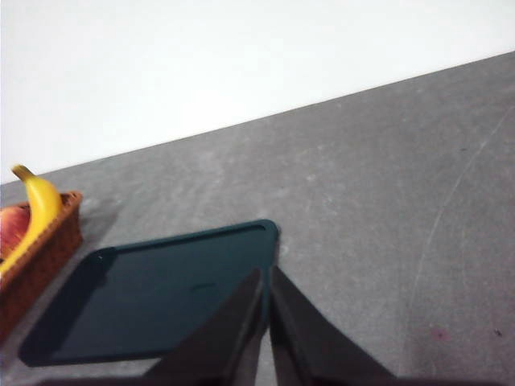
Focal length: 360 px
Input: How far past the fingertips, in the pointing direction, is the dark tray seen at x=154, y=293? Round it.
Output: About 9 in.
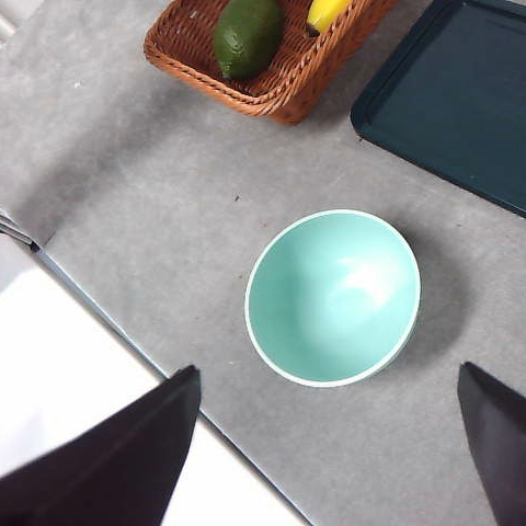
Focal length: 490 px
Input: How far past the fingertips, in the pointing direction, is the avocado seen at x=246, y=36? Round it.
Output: About 15 in.
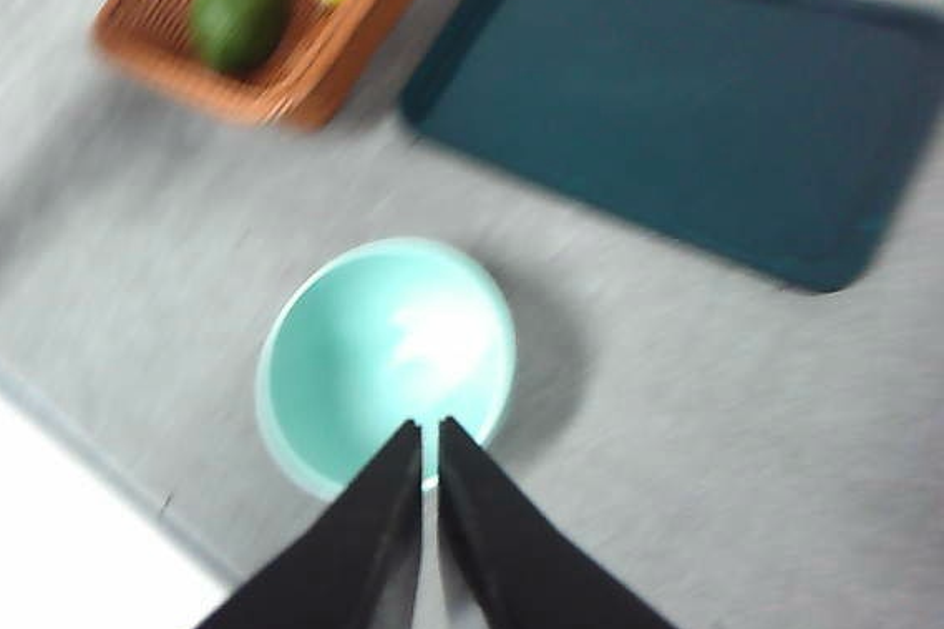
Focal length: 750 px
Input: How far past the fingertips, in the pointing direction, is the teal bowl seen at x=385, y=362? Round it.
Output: About 9 in.
